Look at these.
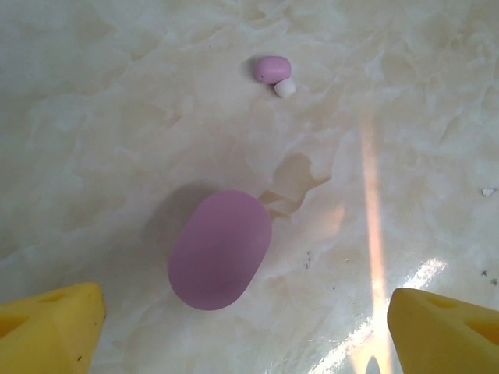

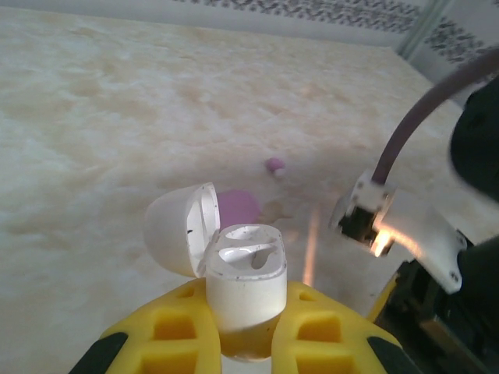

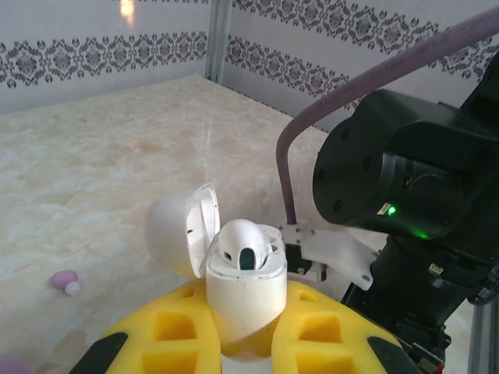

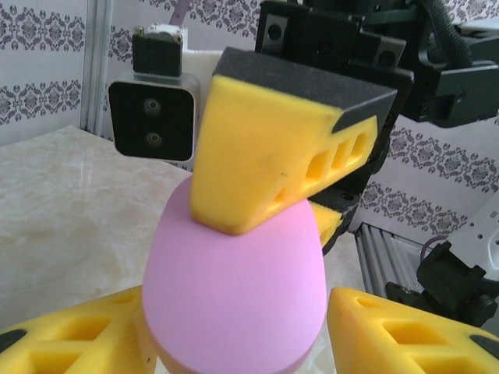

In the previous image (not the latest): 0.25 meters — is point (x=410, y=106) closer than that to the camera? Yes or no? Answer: Yes
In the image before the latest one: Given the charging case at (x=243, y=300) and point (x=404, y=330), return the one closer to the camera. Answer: charging case at (x=243, y=300)
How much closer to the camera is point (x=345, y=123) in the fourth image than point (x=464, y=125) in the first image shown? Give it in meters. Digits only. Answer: 0.124
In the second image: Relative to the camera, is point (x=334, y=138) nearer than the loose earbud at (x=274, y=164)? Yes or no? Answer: No
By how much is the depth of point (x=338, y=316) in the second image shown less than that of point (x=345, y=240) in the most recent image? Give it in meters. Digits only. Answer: 0.574
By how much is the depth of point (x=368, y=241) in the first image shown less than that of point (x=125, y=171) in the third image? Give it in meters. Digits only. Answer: 0.257
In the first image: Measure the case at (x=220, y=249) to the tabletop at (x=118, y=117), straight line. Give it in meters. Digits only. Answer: 0.096
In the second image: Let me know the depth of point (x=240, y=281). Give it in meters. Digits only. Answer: 0.067
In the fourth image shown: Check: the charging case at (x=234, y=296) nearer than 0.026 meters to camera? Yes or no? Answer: No
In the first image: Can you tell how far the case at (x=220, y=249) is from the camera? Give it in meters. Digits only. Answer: 0.144
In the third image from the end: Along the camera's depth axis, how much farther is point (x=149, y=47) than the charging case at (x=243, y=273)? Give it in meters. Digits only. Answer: 0.415
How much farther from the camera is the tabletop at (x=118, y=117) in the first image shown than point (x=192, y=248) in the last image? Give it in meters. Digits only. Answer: 0.102
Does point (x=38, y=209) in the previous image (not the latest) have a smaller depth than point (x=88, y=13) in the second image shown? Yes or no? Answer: Yes
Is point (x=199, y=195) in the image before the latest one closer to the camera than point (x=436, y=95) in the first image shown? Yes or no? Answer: Yes
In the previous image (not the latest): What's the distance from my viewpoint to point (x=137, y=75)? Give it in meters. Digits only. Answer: 0.684
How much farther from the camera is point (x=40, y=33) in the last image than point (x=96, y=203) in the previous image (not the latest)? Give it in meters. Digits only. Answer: 0.197
